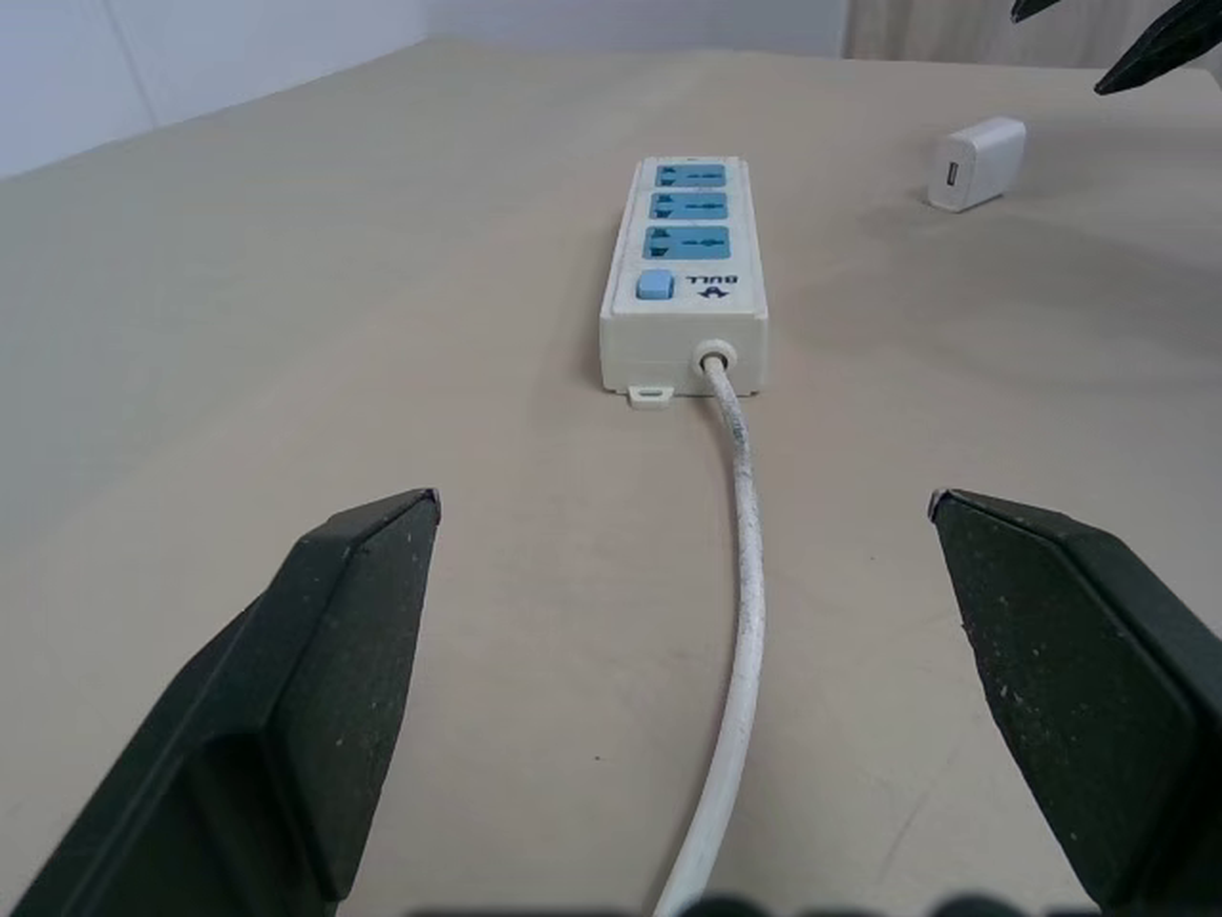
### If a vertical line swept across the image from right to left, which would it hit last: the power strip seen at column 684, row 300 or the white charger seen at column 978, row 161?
The power strip

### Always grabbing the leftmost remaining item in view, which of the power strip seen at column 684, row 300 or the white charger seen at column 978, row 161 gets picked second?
The white charger

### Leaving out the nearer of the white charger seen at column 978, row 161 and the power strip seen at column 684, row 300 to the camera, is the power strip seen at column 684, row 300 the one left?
No

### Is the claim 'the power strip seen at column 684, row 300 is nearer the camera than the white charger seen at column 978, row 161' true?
Yes

